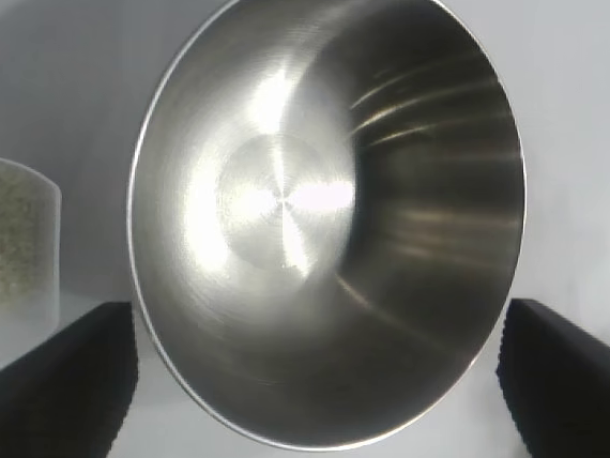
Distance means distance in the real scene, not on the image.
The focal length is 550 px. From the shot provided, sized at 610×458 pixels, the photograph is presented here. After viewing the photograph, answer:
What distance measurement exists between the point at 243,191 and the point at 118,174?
66mm

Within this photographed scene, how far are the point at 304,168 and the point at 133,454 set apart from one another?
0.600 feet

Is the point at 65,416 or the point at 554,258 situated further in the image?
the point at 554,258

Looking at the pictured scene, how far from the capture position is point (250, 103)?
30.2 cm

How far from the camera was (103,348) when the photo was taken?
0.351 ft

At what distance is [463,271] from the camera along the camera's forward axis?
0.29 metres

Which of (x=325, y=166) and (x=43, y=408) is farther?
(x=325, y=166)

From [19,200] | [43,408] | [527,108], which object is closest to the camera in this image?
[43,408]

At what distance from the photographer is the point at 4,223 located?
0.26 m

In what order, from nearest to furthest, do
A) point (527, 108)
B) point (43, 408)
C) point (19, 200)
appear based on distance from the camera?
1. point (43, 408)
2. point (19, 200)
3. point (527, 108)

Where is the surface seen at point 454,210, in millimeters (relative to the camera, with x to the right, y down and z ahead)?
(81, -10, 300)

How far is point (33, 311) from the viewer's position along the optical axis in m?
0.28

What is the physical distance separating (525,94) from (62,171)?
306 mm

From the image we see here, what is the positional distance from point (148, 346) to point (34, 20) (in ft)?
0.57

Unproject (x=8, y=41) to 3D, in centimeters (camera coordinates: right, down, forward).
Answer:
(-13.9, -8.8, 26.4)

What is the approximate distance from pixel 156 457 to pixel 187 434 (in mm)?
19

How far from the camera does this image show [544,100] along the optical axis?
39.9 centimetres

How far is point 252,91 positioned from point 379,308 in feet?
0.46

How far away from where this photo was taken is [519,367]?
0.370 ft

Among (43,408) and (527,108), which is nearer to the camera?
(43,408)

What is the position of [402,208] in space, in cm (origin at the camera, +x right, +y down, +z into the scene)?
(5.7, -1.2, 32.3)

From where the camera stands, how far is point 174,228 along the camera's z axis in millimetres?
292

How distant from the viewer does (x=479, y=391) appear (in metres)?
0.43
